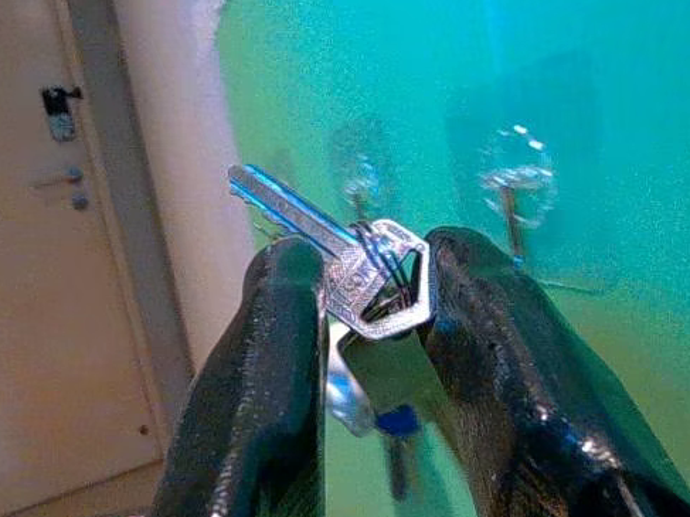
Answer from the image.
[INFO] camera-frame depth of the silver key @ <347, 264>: 10.1 centimeters
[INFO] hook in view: yes
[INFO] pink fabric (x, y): not in the image
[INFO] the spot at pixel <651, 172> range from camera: 10.4 centimeters
